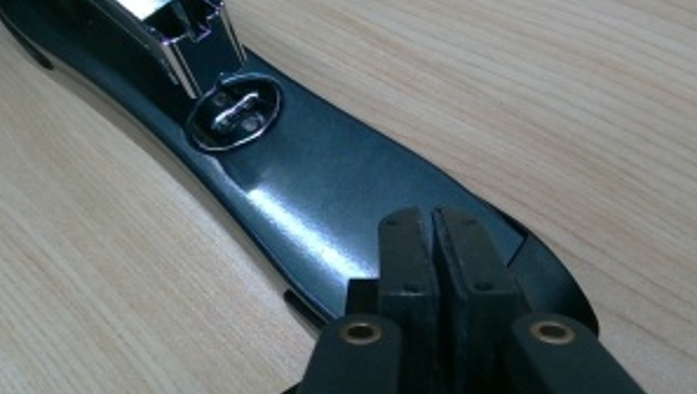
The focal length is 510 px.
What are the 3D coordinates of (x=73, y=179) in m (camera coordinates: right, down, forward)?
(-0.084, -0.005, 0.162)

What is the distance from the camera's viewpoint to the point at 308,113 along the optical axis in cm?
14.4

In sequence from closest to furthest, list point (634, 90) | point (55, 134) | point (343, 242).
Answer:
point (343, 242) < point (634, 90) < point (55, 134)

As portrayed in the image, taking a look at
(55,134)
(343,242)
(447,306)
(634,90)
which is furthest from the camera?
(55,134)

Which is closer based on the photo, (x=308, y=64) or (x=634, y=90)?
(x=634, y=90)

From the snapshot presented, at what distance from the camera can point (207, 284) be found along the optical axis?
13.6 cm

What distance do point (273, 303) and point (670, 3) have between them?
16.3cm

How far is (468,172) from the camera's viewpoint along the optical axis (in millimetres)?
143

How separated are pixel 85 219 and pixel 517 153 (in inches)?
4.98

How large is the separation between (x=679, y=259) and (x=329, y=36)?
0.129 m

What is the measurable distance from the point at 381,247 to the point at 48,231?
0.377 ft

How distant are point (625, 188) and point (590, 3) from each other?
0.249ft

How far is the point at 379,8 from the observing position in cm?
18.5

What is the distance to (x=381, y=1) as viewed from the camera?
187 mm

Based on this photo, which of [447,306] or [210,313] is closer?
[447,306]

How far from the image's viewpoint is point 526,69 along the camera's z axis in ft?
0.528

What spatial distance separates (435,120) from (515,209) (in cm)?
3.8

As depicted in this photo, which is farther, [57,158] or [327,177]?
[57,158]

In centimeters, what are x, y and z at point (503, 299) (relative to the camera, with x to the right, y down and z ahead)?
(2.1, 1.4, 6.9)

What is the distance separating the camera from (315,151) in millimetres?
137

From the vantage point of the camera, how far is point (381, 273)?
0.252ft

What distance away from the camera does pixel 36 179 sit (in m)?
0.164

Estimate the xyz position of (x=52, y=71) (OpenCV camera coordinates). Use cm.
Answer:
(-10.5, -4.4, 19.0)
